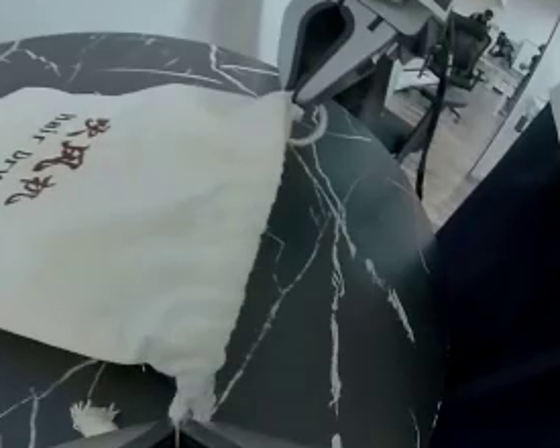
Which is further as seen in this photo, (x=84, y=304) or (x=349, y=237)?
(x=349, y=237)

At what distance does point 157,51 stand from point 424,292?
1.596 feet

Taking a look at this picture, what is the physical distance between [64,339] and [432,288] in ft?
0.816

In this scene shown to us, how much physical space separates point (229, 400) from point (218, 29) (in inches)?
47.11

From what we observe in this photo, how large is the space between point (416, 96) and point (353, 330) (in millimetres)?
3978

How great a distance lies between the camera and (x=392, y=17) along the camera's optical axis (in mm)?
230

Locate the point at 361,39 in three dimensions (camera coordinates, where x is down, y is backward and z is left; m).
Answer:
(-0.147, -0.245, -0.072)

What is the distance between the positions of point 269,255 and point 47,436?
0.161m

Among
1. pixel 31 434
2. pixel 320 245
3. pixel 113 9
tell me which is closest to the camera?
pixel 31 434

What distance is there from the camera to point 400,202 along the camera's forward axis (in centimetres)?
30.2

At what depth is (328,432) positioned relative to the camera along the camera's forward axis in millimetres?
135

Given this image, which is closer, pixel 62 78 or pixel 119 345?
pixel 119 345

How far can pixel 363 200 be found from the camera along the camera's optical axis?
28.2cm

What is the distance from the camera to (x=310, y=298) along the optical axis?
0.616ft

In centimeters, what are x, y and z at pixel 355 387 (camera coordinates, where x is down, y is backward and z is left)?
(8.5, -15.7, -4.5)

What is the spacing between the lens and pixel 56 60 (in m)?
0.355

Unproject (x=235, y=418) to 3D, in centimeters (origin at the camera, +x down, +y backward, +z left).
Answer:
(8.9, -12.4, 1.6)

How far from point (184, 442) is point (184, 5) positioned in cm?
111.4

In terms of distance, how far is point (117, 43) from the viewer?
1.462ft

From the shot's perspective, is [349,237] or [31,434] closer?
[31,434]

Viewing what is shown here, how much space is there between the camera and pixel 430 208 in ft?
6.399

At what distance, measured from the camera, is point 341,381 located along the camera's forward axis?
15.7 centimetres

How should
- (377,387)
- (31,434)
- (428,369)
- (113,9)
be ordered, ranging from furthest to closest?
(113,9) > (428,369) > (377,387) > (31,434)
